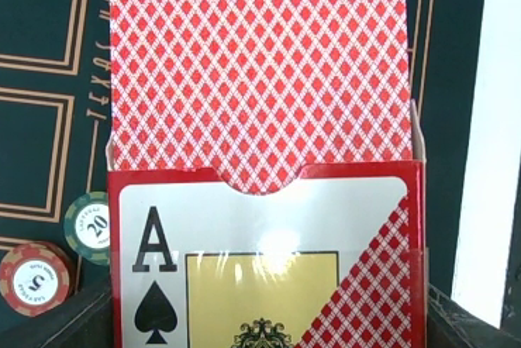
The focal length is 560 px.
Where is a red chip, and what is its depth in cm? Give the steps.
Location: (33, 275)
Endpoints: (1, 293), (66, 260)
Size in pixels = sqrt((66 - 1)^2 + (293 - 260)^2) = 73 px
Actual size: about 4.3 cm
Depth = focal length * actual size / size in pixels = 560 * 4.3 / 73 = 33.0 cm
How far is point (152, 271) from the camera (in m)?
0.113
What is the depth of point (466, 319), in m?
0.109
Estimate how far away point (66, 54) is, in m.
0.341
